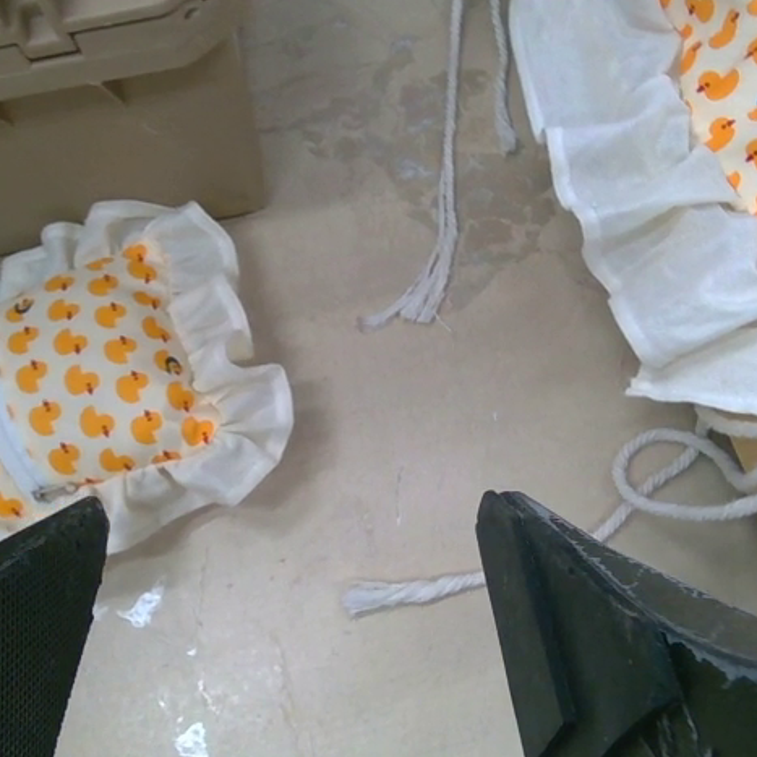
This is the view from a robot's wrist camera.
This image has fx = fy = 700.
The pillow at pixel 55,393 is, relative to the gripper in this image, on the left.
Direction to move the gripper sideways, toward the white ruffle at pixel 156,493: left.
